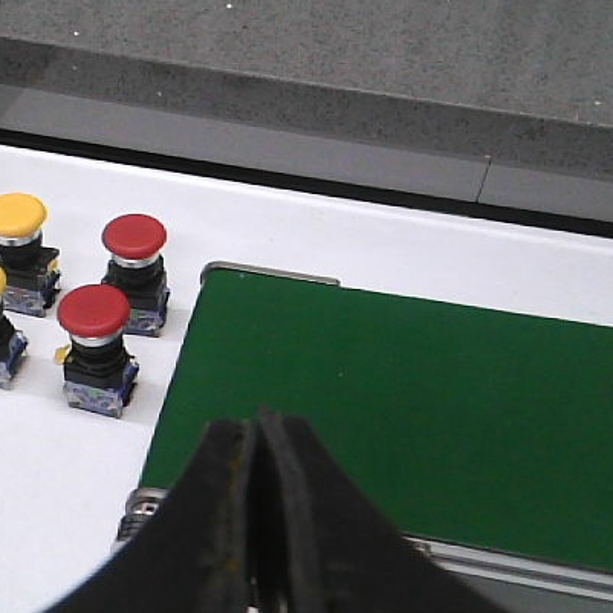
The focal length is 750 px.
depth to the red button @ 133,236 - 44.6 centimeters
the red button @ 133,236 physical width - 3.7 centimeters
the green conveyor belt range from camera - 36.3 centimeters
